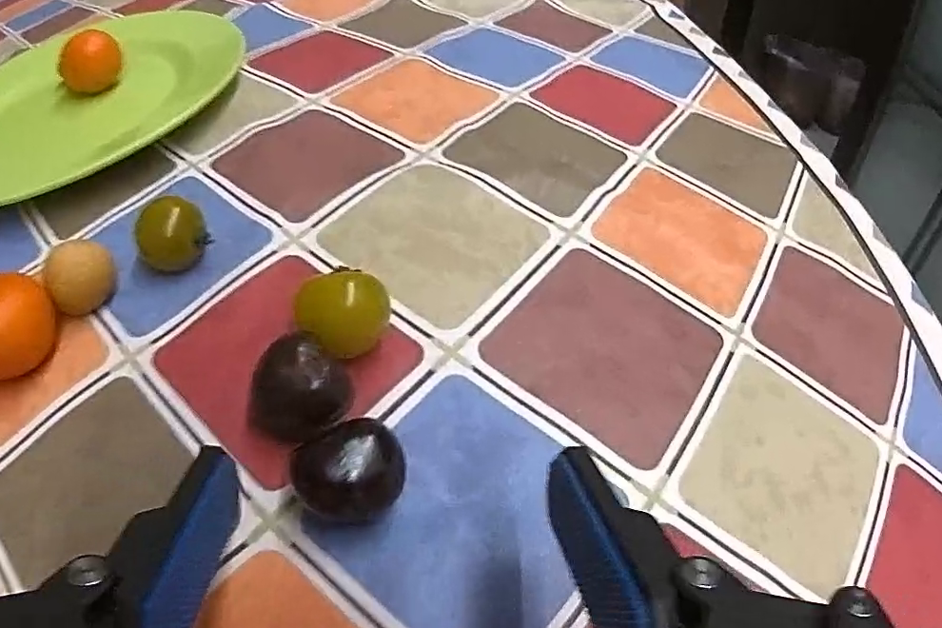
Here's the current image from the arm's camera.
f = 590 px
Input: Of the two, the dark fruit at 349,471 and the green tomato at 344,307, which one is farther back?
Output: green tomato
Input: How wide does the dark fruit at 349,471 measure? (Unit: metres) Number only.
Output: 0.028
